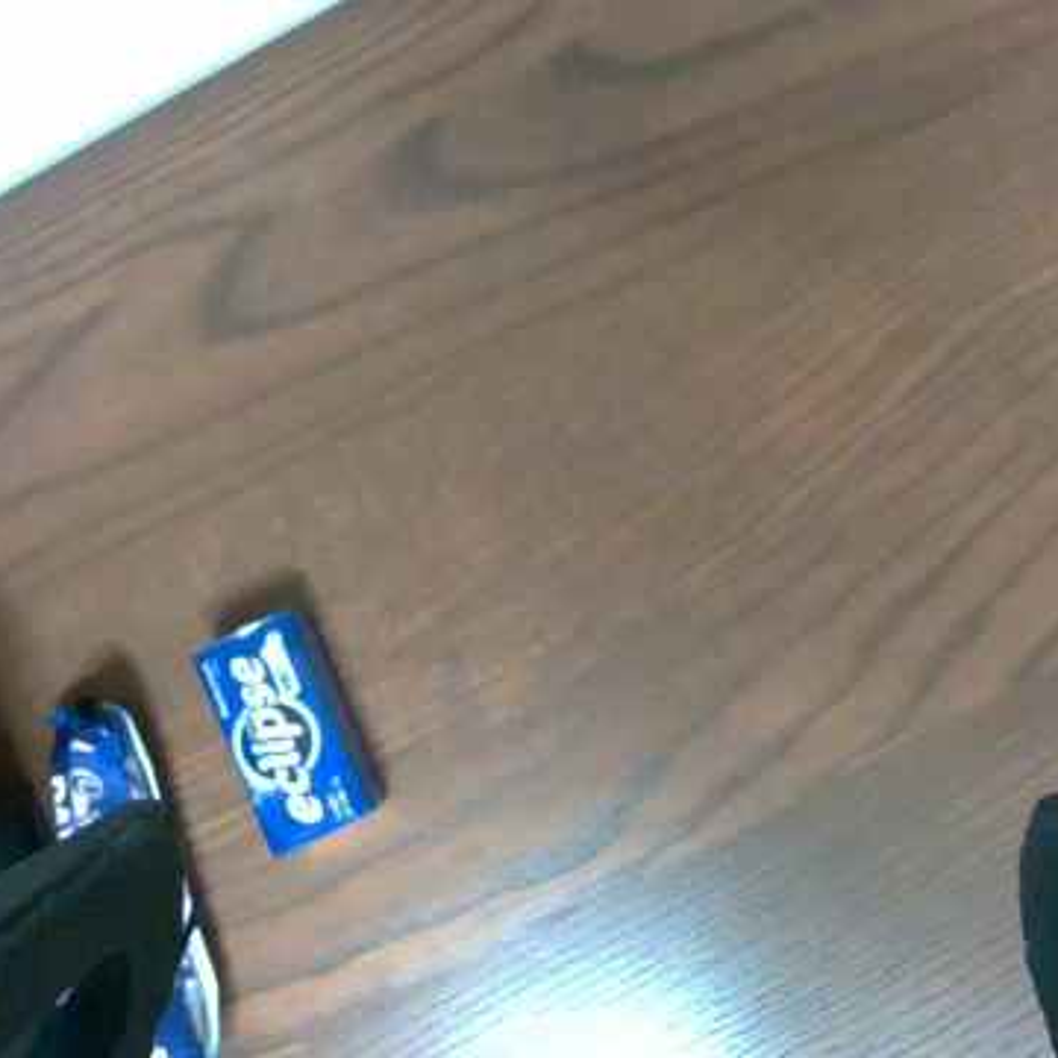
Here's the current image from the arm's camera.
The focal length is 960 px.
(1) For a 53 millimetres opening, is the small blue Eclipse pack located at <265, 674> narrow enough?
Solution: Yep
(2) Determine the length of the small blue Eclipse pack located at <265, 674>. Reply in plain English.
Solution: Somewhere around 75 millimetres.
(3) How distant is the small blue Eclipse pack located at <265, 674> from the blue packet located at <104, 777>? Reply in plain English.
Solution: Close to 70 millimetres.
